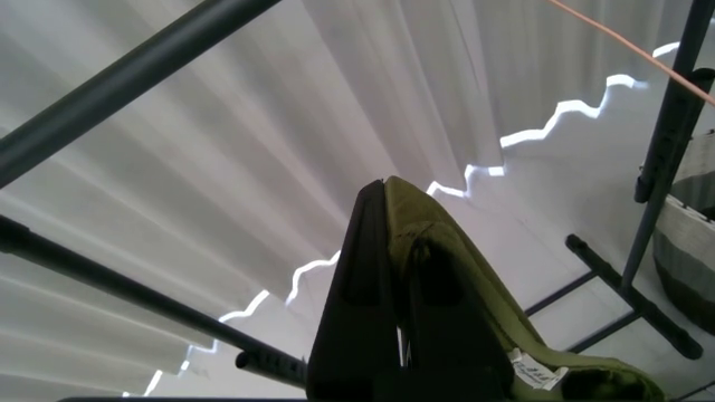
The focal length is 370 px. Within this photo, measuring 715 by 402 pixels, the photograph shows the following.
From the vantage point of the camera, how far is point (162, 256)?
114.1 cm

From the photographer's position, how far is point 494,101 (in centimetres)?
122.0

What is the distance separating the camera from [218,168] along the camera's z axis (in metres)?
1.021

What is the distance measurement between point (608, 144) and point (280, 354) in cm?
132.1

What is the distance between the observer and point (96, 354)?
1277 mm

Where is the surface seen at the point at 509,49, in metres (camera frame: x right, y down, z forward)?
(0.475, -0.479, 1.119)

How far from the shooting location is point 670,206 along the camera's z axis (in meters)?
0.673

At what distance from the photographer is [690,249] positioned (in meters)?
0.706

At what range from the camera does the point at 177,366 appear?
1.490 metres

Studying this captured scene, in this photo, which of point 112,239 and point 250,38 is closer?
point 250,38

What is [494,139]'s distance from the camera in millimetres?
1306

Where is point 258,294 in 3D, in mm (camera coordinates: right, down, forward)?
(-405, 374, 1451)

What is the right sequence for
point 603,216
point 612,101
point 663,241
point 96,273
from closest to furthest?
point 96,273 < point 663,241 < point 603,216 < point 612,101

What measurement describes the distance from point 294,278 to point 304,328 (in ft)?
0.691

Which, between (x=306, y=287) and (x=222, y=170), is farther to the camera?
(x=306, y=287)

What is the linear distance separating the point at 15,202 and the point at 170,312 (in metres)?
0.778

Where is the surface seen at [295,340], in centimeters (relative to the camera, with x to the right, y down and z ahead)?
(-23.9, 52.4, 135.6)

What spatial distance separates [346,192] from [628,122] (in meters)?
1.059

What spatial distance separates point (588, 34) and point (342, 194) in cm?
96.2

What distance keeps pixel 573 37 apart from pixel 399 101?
2.087 feet

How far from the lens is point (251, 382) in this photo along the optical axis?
4.355 feet

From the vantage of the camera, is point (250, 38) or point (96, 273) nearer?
point (96, 273)

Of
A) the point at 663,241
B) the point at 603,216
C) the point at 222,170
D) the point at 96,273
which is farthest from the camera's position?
the point at 603,216
